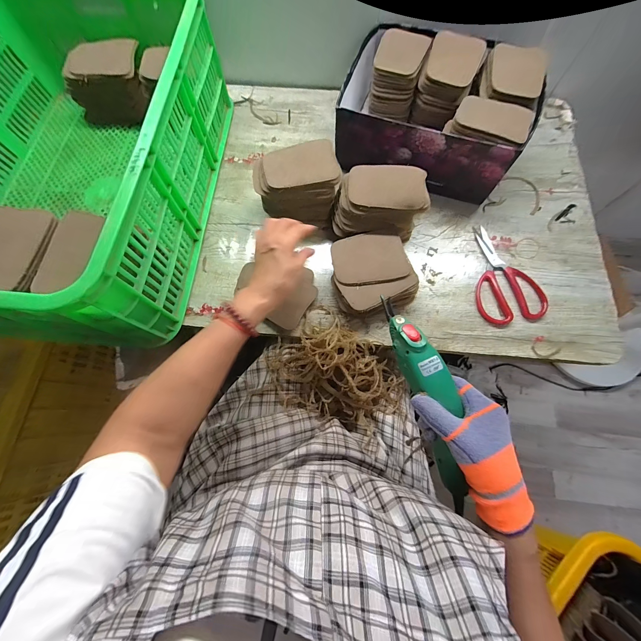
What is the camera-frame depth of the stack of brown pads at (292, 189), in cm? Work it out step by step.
Edges: (252, 182), (341, 182)
Physical size parallel to the image plane ≈ 15.8 cm
Size in the image = 341 - 252 = 89 px
Focal length ≈ 280 px
Distance from the camera = focal length * physical size / size in the image = 280 * 15.8 / 89 = 49.7 cm
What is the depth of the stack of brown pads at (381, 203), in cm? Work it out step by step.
Edges: (335, 205), (430, 204)
Physical size parallel to the image plane ≈ 16.5 cm
Size in the image = sqrt((430 - 335)^2 + (205 - 204)^2) = 95 px
Distance from the camera = focal length * physical size / size in the image = 280 * 16.5 / 95 = 48.6 cm
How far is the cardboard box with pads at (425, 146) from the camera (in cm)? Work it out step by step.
Edges: (342, 85), (532, 135)
Physical size parallel to the image plane ≈ 37.2 cm
Size in the image = sqrt((532 - 342)^2 + (135 - 85)^2) = 196 px
Distance from the camera = focal length * physical size / size in the image = 280 * 37.2 / 196 = 53.1 cm
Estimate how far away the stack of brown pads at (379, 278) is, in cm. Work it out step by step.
Edges: (331, 278), (418, 278)
Physical size parallel to the image plane ≈ 14.5 cm
Size in the image = 418 - 331 = 87 px
Distance from the camera = focal length * physical size / size in the image = 280 * 14.5 / 87 = 46.7 cm
